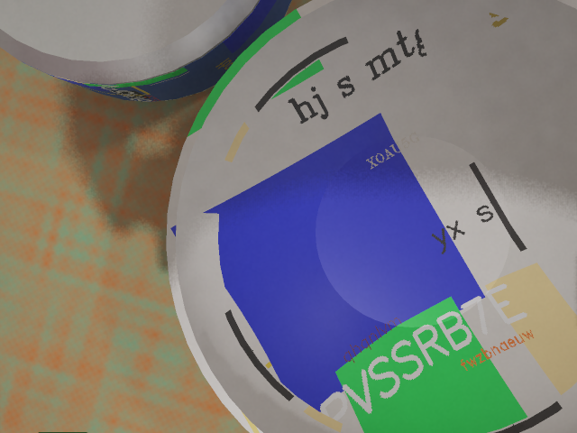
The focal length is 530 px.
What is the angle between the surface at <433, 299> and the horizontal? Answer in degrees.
about 0°
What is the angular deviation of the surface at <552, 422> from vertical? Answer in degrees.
about 38°
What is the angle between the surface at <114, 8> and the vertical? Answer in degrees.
about 90°
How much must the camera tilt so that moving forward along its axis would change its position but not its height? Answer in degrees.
about 84°
